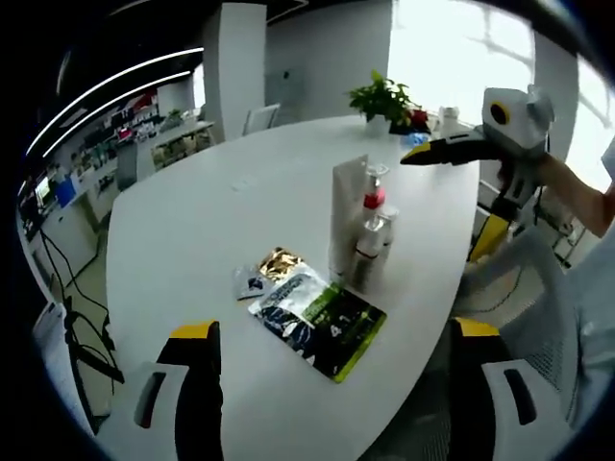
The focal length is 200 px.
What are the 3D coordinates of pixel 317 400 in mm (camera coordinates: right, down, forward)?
(-10, 185, 171)

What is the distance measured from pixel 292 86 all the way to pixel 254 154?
8.216ft

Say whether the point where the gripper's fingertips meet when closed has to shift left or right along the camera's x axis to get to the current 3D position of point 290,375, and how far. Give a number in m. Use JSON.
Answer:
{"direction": "left", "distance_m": 0.039}

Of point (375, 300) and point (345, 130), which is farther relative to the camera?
point (345, 130)

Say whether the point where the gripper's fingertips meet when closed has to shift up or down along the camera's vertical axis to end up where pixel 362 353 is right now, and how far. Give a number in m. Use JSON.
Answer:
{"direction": "down", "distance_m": 0.094}

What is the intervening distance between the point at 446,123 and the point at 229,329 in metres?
1.097

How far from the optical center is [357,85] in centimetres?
199.7

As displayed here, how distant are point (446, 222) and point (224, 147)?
3.205ft

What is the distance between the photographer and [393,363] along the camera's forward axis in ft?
0.670

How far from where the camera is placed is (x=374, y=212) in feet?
0.776

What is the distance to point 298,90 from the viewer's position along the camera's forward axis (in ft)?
7.849

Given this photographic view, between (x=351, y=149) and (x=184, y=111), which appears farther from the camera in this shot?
(x=184, y=111)

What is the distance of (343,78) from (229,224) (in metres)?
2.584

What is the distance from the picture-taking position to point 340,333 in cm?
23.5

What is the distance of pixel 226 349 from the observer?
209 millimetres

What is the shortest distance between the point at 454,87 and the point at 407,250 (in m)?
2.298

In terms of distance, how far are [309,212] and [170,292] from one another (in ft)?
1.051

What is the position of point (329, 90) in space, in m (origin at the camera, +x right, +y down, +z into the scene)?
(0.032, -1.929, 2.212)

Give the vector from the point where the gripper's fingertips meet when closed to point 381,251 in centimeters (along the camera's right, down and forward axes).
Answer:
(6.8, -3.1, 11.5)

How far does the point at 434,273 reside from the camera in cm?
31.0

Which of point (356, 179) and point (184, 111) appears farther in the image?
point (184, 111)

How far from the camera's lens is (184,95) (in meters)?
3.157

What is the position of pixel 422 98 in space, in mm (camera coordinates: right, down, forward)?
(1073, -1537, 1711)

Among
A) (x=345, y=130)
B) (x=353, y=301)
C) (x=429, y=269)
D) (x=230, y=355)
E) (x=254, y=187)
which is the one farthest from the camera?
(x=345, y=130)

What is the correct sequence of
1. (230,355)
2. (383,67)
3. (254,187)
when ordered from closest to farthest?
(230,355), (254,187), (383,67)

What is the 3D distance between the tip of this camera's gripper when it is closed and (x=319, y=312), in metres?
0.143

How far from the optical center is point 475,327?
0.256ft
